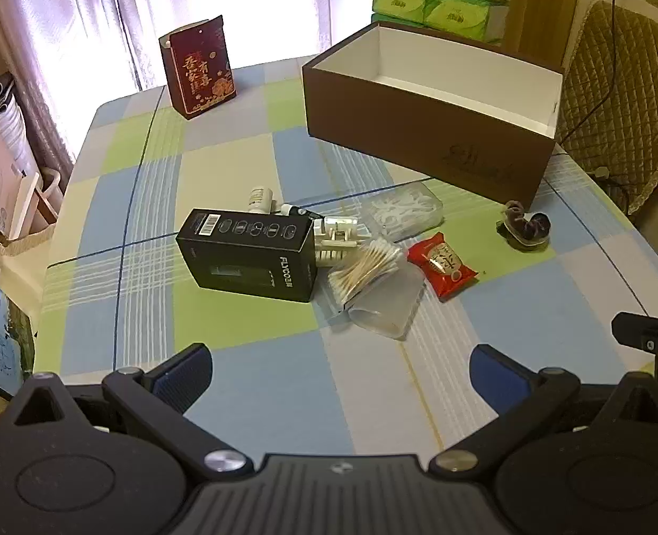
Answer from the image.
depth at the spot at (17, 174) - 1067 millimeters.
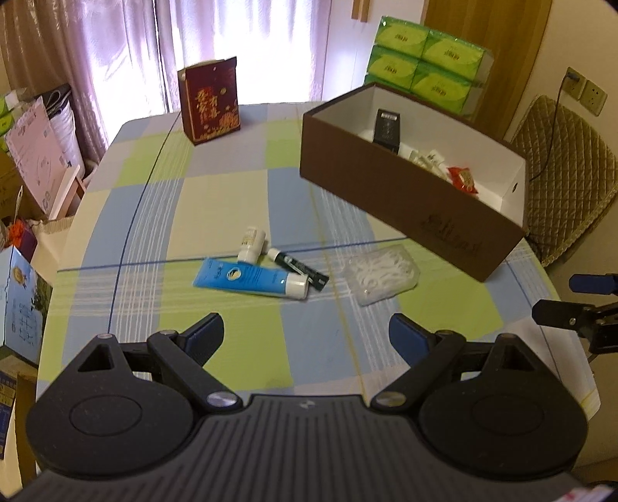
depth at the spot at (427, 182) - 318 millimeters.
